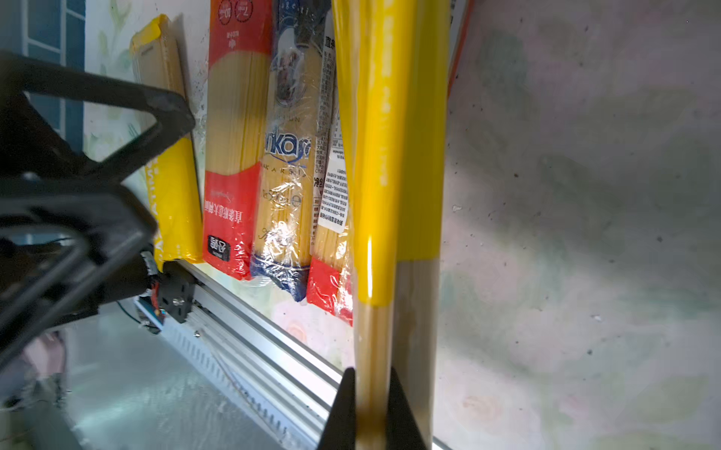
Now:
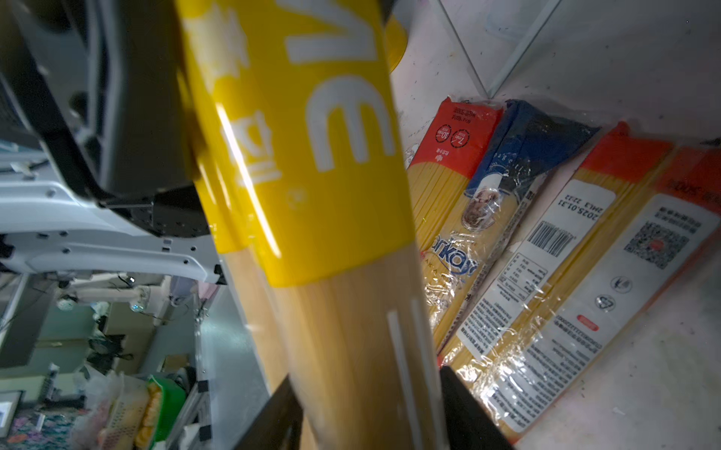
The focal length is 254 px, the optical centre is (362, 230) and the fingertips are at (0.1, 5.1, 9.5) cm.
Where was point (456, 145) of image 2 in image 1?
[243, 19]
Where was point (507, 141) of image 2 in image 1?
out of view
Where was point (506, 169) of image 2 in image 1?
[293, 18]
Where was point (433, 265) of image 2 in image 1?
[270, 165]
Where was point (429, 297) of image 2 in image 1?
[279, 201]
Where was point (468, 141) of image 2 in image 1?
[253, 8]
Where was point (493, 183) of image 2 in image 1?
[289, 41]
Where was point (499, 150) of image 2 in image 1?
[281, 1]
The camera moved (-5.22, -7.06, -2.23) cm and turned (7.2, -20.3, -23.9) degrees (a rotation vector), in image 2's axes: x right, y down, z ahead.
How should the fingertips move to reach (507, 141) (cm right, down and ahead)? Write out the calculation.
Same point in image 1: out of view, so can't triangulate
Depth by eye ≈ 23.9 cm
Right of the camera ≈ 13.7 cm
Down from the camera ≈ -7.9 cm
From the fingertips = (right, down, depth) - fingertips = (13.7, -7.9, 23.9) - (0.1, 5.1, 9.5) = (13.6, -13.0, 14.4) cm
Between the fingers? no
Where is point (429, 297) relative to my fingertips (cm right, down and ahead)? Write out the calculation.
Same point in image 1: (279, 201)
Lens distortion: small, but non-square pixels can throw off triangulation
Depth by eye ≈ 26.2 cm
Right of the camera ≈ 7.0 cm
Down from the camera ≈ 6.4 cm
From the fingertips = (right, down, depth) - fingertips = (7.0, 6.4, 26.2) - (0.1, 5.1, 9.5) = (6.9, 1.3, 16.7) cm
Between the fingers? no
